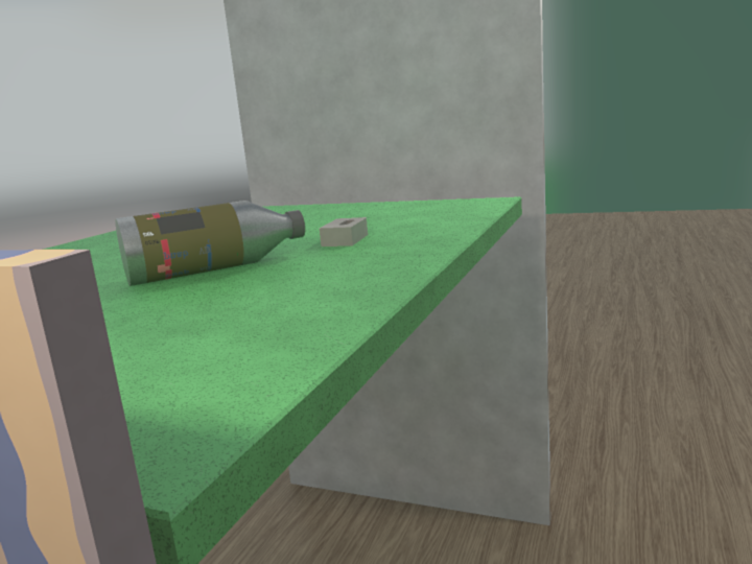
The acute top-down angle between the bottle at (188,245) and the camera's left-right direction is 28°.
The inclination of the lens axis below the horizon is 15°.
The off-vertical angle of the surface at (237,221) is 30°.
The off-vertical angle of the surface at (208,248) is 7°.
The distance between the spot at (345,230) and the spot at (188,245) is 179mm.
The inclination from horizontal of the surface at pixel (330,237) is 90°.
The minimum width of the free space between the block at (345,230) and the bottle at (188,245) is 28mm.
